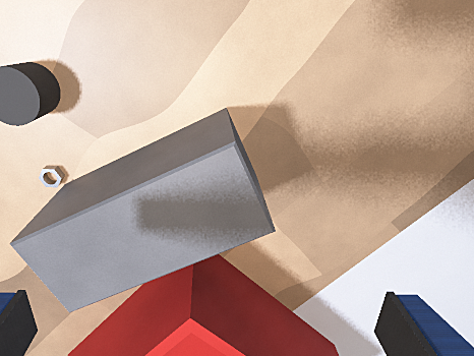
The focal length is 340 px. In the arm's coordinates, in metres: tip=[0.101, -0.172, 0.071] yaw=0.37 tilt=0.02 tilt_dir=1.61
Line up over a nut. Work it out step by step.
Nut: at (49, 181)
Where the gripper would land: (206, 216)
Offset right in the image ≈ -0.104 m
Offset up in the image ≈ -0.014 m, after correcting for the viewing angle (in raw pixels, the point is above the landing spot)
Image right, in the arm's axes = (cos(yaw), sin(yaw)) = (cos(0.37), sin(0.37)) = (0.932, 0.362)
Image up, in the arm's axes = (-sin(yaw), cos(yaw)) = (-0.362, 0.932)
Move = offset right × image right + offset up × image up = -0.104 × (0.932, 0.362) + (-0.014) × (-0.362, 0.932) = (-0.092, -0.051) m
New position = tip + move = (0.101, -0.172) + (-0.092, -0.051) = (0.009, -0.223) m
Distance to move = √((-0.092)² + (-0.051)²) = 0.105 m
Lined up before moving (within 0.02 m)? 0.105 ≥ 0.02, so no
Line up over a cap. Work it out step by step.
Cap: at (19, 93)
Where the gripper would land: (206, 216)
Offset right in the image ≈ -0.098 m
Offset up in the image ≈ 0.047 m
Image right, in the arm's axes = (cos(yaw), sin(yaw)) = (cos(0.37), sin(0.37)) = (0.932, 0.362)
Image up, in the arm's axes = (-sin(yaw), cos(yaw)) = (-0.362, 0.932)
Move = offset right × image right + offset up × image up = -0.098 × (0.932, 0.362) + 0.047 × (-0.362, 0.932) = (-0.108, 0.008) m
New position = tip + move = (0.101, -0.172) + (-0.108, 0.008) = (-0.007, -0.164) m
Distance to move = √((-0.108)² + 0.008²) = 0.108 m
Lined up before moving (within 0.02 m)? 0.108 ≥ 0.02, so no
